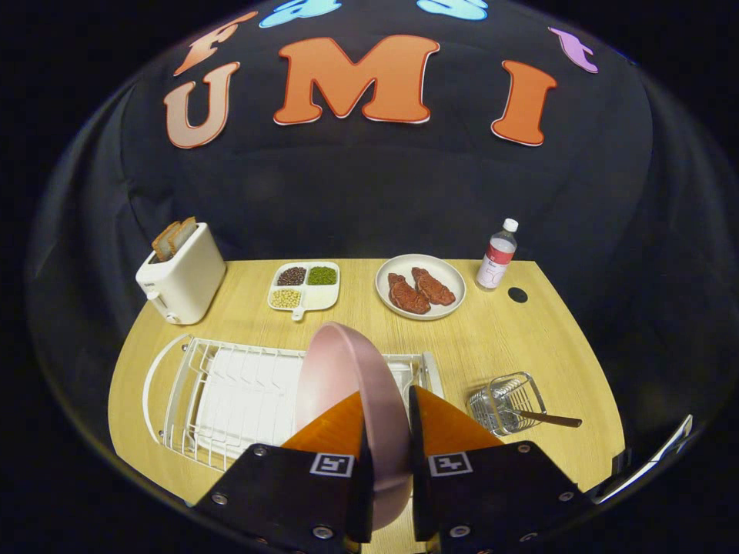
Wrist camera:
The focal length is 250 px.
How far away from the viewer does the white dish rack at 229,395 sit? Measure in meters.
about 0.316 m
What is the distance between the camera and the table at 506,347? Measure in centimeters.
about 39.9 cm
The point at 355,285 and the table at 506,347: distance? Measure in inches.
about 13.3 in
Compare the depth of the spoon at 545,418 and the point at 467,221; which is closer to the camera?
the spoon at 545,418
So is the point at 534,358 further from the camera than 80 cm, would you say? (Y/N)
N
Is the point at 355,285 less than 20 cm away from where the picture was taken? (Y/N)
N
